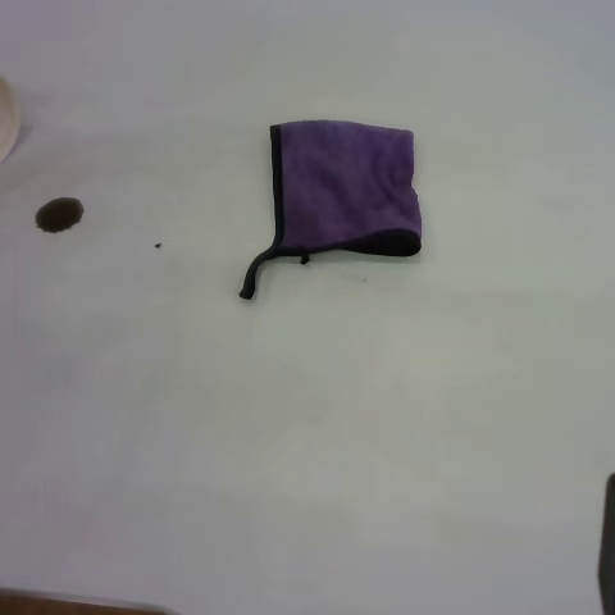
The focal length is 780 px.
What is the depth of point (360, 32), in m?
0.682
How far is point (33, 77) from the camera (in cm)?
64.1
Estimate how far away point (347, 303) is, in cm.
54.5
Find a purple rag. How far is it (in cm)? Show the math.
Position in the image: (342, 173)
Edges: (274, 210), (419, 210)
Size in pixels = 419 − 274 = 145 px
True size ≈ 10.7 cm
Distance = focal length × true size ÷ size in pixels = 780 × 10.7 ÷ 145 = 57.6 cm
